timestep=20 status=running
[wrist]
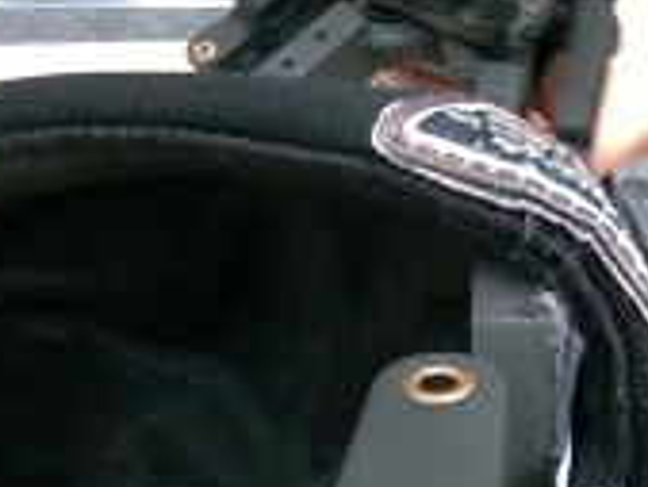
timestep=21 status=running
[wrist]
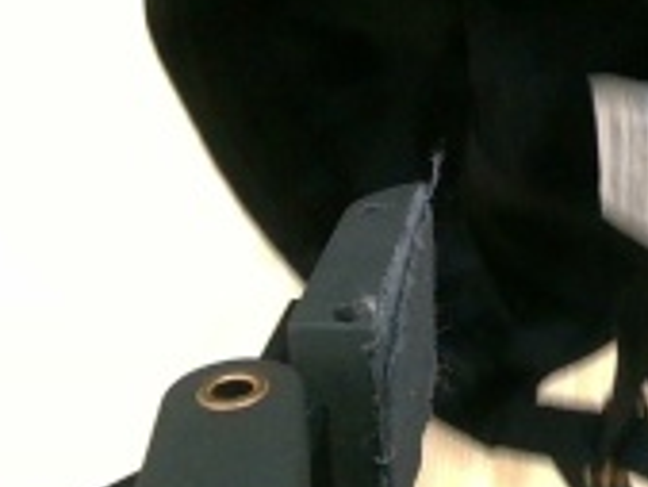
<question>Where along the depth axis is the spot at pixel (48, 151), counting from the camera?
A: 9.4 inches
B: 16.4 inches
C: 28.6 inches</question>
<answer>B: 16.4 inches</answer>
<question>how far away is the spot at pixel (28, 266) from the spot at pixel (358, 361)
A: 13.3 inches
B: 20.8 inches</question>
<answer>A: 13.3 inches</answer>
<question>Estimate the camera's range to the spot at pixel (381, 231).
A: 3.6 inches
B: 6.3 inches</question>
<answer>A: 3.6 inches</answer>
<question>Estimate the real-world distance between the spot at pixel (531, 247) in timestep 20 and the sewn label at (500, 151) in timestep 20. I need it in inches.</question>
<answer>0.4 inches</answer>
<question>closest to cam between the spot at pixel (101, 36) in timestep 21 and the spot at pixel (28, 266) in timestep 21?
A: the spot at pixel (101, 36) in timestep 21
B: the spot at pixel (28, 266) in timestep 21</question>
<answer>B: the spot at pixel (28, 266) in timestep 21</answer>
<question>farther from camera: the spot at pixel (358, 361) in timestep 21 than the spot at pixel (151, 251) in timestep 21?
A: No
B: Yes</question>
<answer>A: No</answer>
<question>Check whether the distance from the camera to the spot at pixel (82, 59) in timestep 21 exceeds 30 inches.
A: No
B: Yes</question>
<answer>A: No</answer>
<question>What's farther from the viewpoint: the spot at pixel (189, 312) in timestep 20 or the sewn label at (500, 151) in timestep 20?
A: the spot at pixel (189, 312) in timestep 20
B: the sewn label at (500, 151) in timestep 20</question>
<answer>A: the spot at pixel (189, 312) in timestep 20</answer>
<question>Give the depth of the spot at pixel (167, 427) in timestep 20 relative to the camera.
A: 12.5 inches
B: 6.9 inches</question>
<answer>B: 6.9 inches</answer>
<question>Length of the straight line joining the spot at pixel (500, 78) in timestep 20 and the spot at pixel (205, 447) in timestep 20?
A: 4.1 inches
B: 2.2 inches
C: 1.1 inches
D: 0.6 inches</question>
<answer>A: 4.1 inches</answer>
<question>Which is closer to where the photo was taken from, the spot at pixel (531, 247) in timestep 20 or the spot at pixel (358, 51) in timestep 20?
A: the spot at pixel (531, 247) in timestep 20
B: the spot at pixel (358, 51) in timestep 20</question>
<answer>A: the spot at pixel (531, 247) in timestep 20</answer>
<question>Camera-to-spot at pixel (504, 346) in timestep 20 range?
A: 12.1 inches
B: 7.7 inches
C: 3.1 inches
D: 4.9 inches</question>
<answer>C: 3.1 inches</answer>
